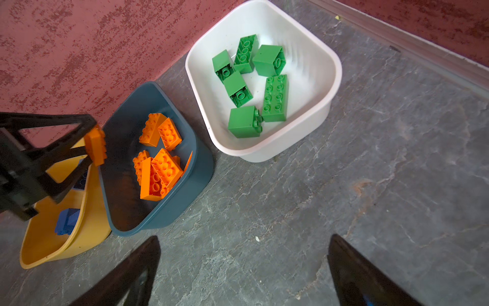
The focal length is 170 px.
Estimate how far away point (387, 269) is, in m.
0.16
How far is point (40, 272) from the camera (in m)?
0.36
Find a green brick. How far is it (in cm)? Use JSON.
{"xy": [245, 118], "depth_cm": 24.0}
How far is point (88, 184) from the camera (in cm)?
29.0
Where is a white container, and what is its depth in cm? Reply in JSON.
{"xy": [313, 66], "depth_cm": 22.9}
